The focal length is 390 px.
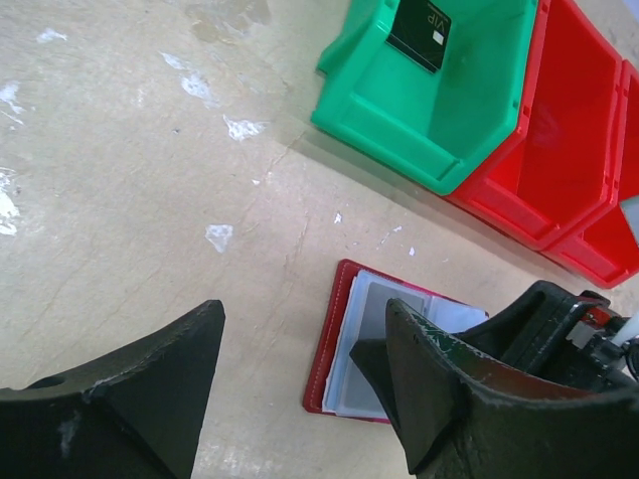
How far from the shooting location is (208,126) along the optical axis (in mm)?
239

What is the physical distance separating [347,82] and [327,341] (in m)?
0.16

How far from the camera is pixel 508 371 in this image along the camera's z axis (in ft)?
0.26

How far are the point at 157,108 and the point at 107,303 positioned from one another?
0.368 feet

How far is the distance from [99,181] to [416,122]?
23.4 cm

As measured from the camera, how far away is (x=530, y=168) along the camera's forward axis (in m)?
0.37

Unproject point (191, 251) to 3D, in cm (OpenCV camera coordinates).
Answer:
(-7.4, 0.7, 22.8)

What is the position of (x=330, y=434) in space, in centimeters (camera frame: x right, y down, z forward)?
(0.7, 13.2, 26.2)

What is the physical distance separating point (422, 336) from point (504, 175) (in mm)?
312

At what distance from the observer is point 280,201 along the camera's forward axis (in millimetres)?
258

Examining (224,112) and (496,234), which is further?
(496,234)

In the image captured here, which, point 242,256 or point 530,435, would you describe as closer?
point 530,435

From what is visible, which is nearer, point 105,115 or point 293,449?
point 105,115

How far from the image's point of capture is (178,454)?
0.330ft

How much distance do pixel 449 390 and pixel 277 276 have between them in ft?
0.60

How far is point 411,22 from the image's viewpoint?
318mm

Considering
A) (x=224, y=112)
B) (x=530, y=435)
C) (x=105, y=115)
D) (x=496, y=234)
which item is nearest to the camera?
(x=530, y=435)

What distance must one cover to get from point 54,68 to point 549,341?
263mm

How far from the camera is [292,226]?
0.26 meters

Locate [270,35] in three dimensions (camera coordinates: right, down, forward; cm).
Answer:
(-3.3, -13.7, 26.4)

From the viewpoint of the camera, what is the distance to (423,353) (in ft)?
0.32

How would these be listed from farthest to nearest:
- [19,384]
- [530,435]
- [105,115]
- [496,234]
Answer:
[496,234], [105,115], [19,384], [530,435]

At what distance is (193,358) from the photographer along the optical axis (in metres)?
0.11
